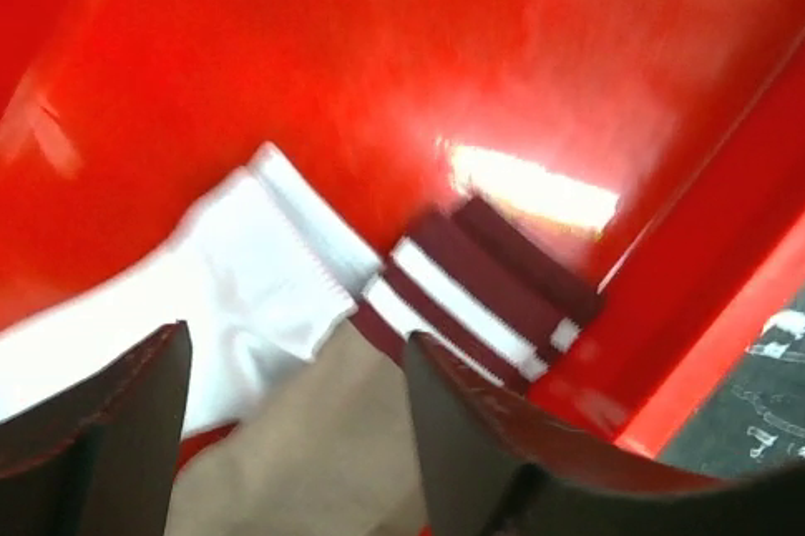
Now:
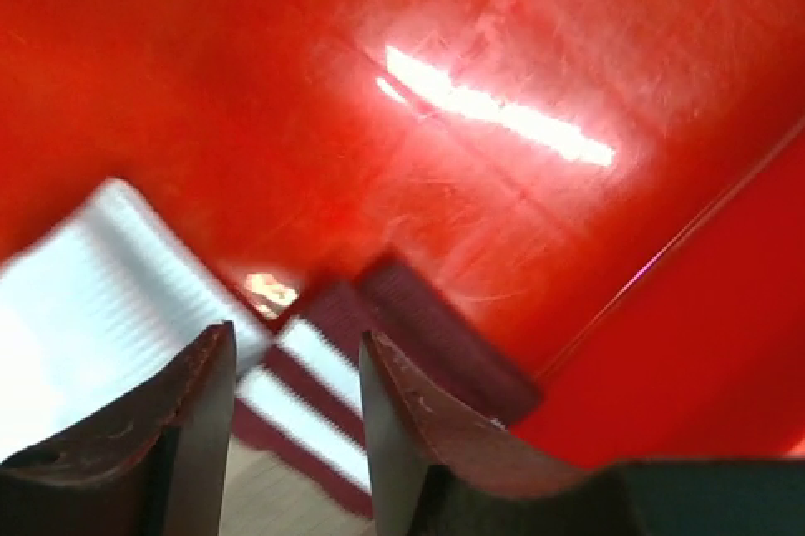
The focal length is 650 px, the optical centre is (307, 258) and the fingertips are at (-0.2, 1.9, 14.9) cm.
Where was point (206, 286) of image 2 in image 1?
[335, 219]
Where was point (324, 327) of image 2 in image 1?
[426, 247]
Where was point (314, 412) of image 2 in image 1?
[420, 315]
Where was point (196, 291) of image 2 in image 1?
[328, 223]
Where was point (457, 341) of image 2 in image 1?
[529, 254]
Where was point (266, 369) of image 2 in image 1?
[381, 276]
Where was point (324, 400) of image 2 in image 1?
[427, 307]
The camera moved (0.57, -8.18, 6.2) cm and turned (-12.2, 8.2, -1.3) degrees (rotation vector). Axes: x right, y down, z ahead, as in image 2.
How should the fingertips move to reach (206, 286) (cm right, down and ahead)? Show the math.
Match in image 1: (335, 219)
Lens distortion: small
Corrected for the turn = (335, 219) rotated by (12.2, -8.2, 1.3) degrees = (243, 75)
Disparity in y = 75 - 286 = -211 px
Pixels from centre = 75 - 258 = -183 px
Depth = (focal length * move down - pixels from centre * move ahead) / disparity = (650 * (-8.18) - (-183) * 6.2) / (-211) = (-5317 - (-1134.6)) / (-211) = -4182.4 / (-211) = 19.8 cm
Right of the camera = (x - centre x) * depth / focal length = (206 - 307) * 19.8 / 650 = -3.1 cm
Down from the camera = (y - centre y) * depth / focal length = (286 - 258) * 19.8 / 650 = 0.9 cm
Offset = (right, down, depth) - fingertips = (-3.1, 0.9, 19.8) - (-0.2, 1.9, 14.9) = (-2.9, -1.0, 4.9) cm
Is that point where the fingertips would close? no
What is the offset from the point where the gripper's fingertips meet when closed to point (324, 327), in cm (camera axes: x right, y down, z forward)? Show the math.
Match in image 1: (426, 247)
Lens distortion: small
Corrected for the turn = (426, 247) rotated by (12.2, -8.2, 1.3) degrees = (335, 109)
Disparity in y = 109 - 327 = -218 px
Pixels from centre = 109 - 258 = -149 px
Depth = (focal length * move down - pixels from centre * move ahead) / disparity = (650 * (-8.18) - (-149) * 6.2) / (-218) = (-5317 - (-923.8)) / (-218) = -4393.2 / (-218) = 20.2 cm
Right of the camera = (x - centre x) * depth / focal length = (324 - 307) * 20.2 / 650 = 0.5 cm
Down from the camera = (y - centre y) * depth / focal length = (327 - 258) * 20.2 / 650 = 2.1 cm
Offset = (right, down, depth) - fingertips = (0.5, 2.1, 20.2) - (-0.2, 1.9, 14.9) = (0.7, 0.2, 5.3) cm
Is that point where the fingertips would close? no
